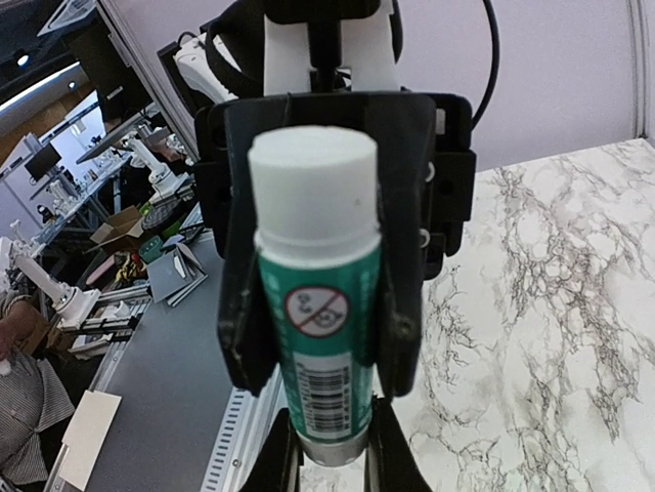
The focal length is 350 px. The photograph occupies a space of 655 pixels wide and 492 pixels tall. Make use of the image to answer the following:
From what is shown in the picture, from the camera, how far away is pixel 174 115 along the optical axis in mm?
730

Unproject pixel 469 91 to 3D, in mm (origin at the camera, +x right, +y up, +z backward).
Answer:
(294, 298, -608)

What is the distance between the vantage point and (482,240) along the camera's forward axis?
20.92 inches

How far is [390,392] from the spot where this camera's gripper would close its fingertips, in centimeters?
5.0

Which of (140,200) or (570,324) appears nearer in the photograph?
(570,324)

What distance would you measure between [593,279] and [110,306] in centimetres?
111.8

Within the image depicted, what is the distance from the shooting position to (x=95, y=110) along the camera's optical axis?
11.027ft

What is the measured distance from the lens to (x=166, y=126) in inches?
36.85

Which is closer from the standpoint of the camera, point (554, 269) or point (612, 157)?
point (554, 269)

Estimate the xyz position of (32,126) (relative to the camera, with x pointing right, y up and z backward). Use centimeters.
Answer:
(-368.7, 150.5, -332.5)

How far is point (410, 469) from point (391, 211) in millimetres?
54

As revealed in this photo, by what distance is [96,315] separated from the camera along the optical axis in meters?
0.89

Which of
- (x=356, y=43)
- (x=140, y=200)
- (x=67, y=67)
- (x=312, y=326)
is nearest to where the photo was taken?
(x=312, y=326)

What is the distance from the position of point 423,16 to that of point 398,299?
0.66m

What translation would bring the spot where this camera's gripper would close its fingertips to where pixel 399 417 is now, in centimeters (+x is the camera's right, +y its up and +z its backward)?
(9.5, -15.5, -28.7)

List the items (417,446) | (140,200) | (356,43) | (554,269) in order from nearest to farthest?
(356,43)
(417,446)
(554,269)
(140,200)

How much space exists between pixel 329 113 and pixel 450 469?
37.3cm

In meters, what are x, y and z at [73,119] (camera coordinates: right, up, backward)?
(-2.765, 1.397, -3.141)

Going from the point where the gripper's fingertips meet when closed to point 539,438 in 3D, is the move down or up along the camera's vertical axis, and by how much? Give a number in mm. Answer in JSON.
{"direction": "down", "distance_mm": 154}

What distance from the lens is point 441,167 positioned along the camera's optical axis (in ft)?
0.39

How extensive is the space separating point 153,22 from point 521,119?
0.80 metres

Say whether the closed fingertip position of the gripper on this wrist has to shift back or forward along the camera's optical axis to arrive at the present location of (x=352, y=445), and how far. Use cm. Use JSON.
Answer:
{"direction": "back", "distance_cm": 2.1}

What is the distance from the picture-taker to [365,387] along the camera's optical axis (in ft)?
0.21

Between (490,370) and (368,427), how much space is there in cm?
36.8

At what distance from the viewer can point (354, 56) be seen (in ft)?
0.36

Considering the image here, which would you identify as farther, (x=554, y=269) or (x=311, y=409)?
(x=554, y=269)

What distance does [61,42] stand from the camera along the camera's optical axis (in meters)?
3.34
